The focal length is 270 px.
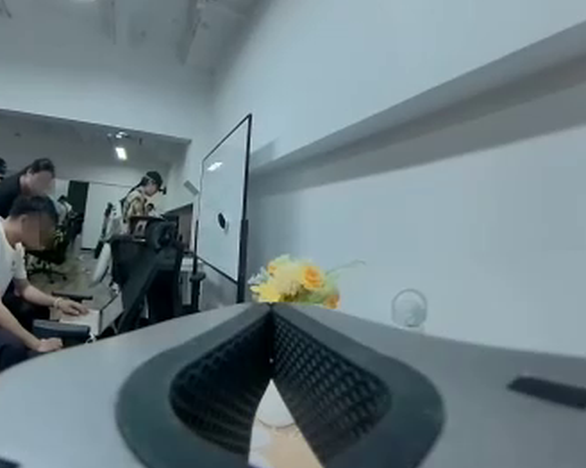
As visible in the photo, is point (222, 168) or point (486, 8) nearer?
point (486, 8)

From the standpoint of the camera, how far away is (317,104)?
3.525 feet

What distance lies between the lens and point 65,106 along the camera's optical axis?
2.152 metres

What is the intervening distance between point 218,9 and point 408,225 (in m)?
2.342

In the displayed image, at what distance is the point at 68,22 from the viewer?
1947 mm

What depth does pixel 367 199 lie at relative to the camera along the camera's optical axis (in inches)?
42.19

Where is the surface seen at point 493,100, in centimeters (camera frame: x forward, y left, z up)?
(61.8, -58.6, 34.3)

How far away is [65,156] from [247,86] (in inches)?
189.86

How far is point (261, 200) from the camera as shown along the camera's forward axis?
1.906m

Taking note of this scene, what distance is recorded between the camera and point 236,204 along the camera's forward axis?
1396 millimetres

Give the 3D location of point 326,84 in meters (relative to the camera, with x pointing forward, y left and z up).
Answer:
(1.015, -0.151, 0.618)

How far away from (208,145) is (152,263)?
1977 mm

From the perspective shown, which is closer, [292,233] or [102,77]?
[292,233]

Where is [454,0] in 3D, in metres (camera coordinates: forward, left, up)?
(0.509, -0.470, 0.600)

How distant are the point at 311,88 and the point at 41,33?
3.551 meters

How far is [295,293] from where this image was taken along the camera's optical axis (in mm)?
440

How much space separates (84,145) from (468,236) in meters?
6.135

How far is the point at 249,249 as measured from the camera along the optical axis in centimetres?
209.0

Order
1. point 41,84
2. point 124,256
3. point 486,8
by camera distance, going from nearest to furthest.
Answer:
point 486,8
point 124,256
point 41,84

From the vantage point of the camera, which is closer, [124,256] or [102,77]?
[124,256]

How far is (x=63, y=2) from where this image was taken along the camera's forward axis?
162.1cm

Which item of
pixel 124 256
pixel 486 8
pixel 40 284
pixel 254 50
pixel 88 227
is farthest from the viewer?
pixel 88 227

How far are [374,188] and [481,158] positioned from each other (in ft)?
1.385
